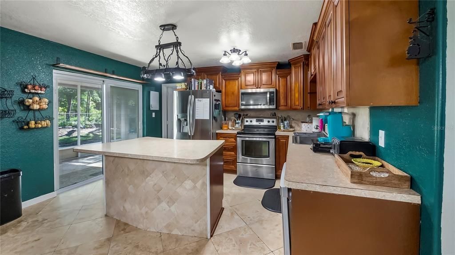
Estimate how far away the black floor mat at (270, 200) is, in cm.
272.1
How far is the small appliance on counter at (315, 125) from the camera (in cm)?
344.9
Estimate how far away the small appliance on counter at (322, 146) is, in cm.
191.5
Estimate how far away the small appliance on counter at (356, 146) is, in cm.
152.1
